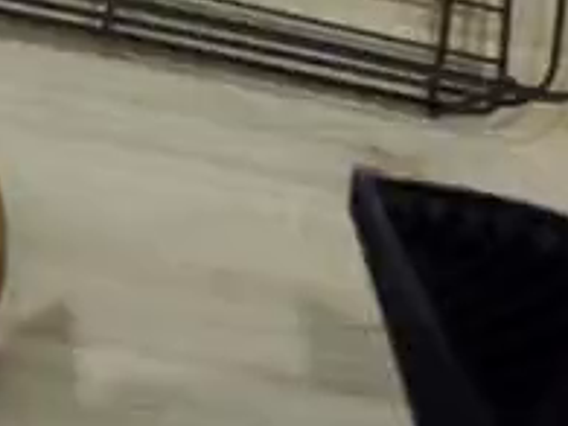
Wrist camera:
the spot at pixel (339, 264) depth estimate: 51.4 centimetres
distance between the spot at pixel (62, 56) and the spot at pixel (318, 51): 12.6 centimetres
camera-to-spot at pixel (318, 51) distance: 53.0 centimetres
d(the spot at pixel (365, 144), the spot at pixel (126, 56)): 12.3 centimetres
